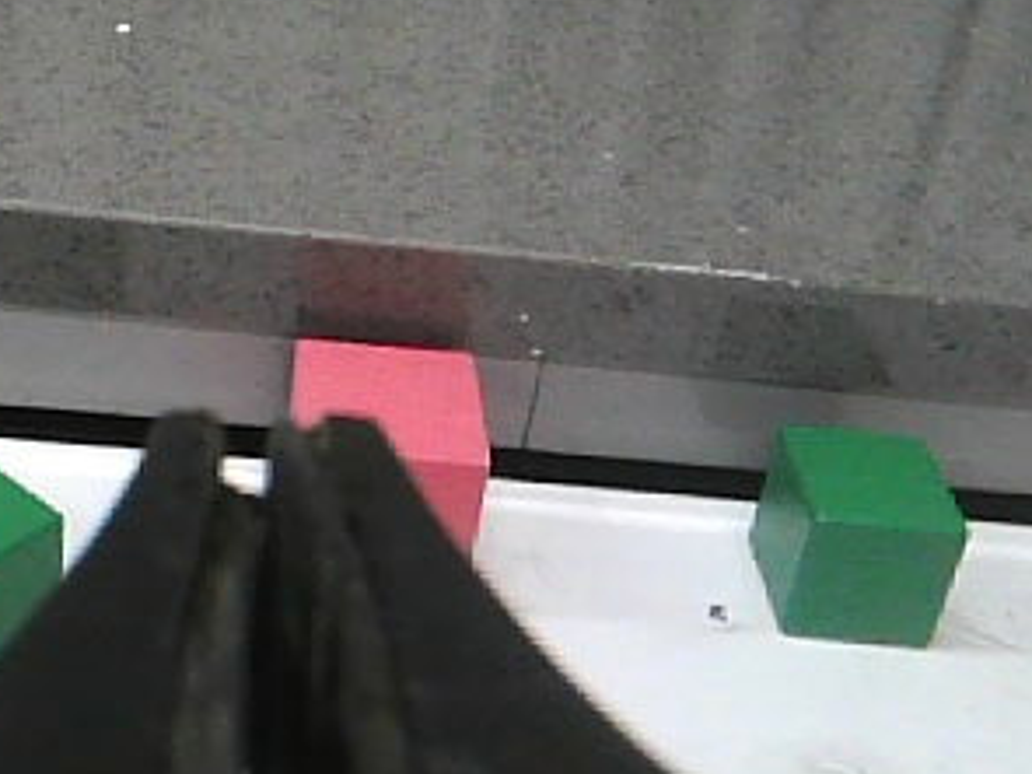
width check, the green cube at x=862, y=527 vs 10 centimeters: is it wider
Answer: No.
